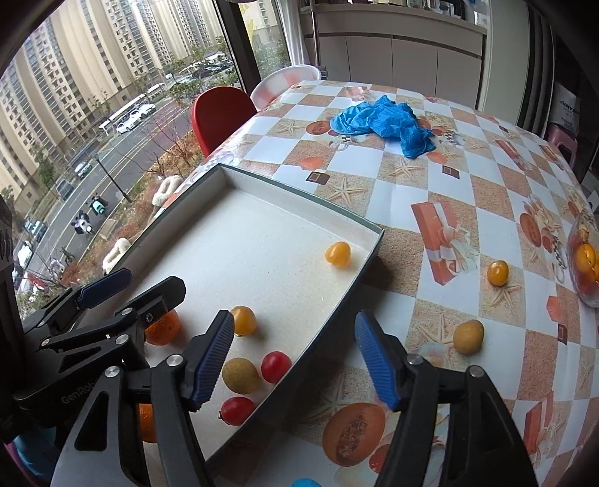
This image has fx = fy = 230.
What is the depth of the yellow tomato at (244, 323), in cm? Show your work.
Physical size ≈ 2.4 cm
Endpoints: (242, 305), (247, 336)
Apparent size = √((247 - 242)² + (336 - 305)²) = 31 px
Depth = focal length · physical size / apparent size = 230 · 2.4 / 31 = 17.8 cm
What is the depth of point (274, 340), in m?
0.17
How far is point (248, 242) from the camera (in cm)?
22.3
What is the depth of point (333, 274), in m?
0.19
